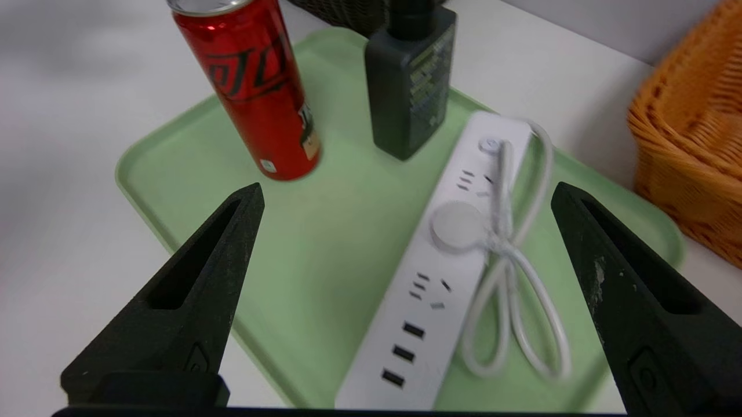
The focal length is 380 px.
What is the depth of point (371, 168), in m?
0.314
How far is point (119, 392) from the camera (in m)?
0.056
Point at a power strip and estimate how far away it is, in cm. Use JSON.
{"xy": [395, 375], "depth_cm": 20.2}
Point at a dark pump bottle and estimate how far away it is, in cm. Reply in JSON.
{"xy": [410, 47], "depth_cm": 23.3}
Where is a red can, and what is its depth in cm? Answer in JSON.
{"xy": [233, 29], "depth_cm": 19.6}
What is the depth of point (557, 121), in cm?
33.1
